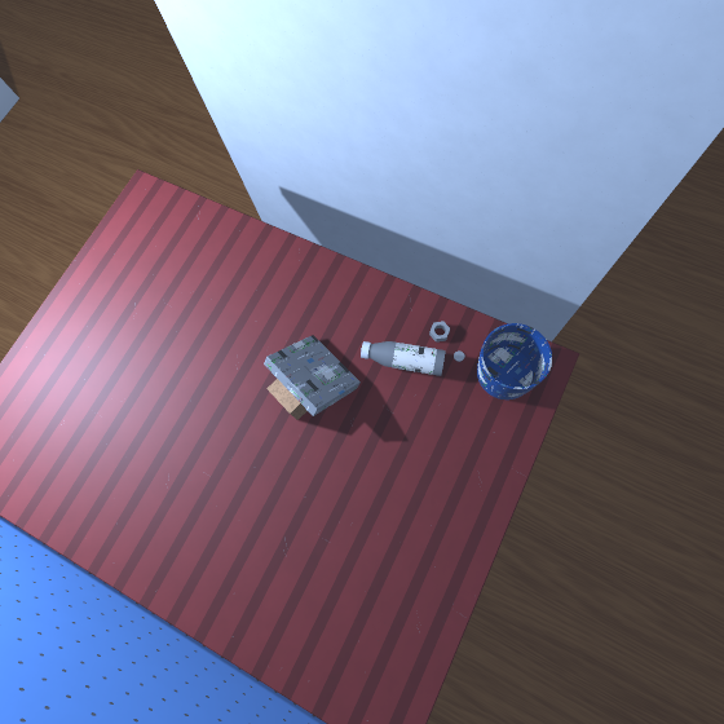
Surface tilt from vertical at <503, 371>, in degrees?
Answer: 90
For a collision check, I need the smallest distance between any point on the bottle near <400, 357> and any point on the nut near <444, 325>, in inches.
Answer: 0.9
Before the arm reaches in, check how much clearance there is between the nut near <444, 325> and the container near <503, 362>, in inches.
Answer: 2.7
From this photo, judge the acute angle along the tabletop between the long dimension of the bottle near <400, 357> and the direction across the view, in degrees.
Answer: 12
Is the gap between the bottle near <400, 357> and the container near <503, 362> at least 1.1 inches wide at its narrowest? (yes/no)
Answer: Yes
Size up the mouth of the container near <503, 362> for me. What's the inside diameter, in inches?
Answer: 4.1
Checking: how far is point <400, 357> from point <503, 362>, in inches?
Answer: 7.4
